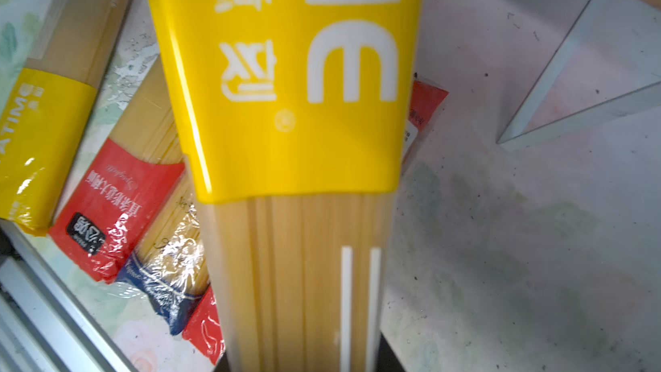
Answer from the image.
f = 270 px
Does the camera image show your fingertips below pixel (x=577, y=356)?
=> No.
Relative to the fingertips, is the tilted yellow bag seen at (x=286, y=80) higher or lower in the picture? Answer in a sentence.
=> In the picture, the tilted yellow bag seen at (x=286, y=80) appears higher than the fingertips.
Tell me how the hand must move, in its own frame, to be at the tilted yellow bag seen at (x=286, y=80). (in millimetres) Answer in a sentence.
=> That's 3 millimetres to the left, 78 millimetres up and 11 millimetres back.
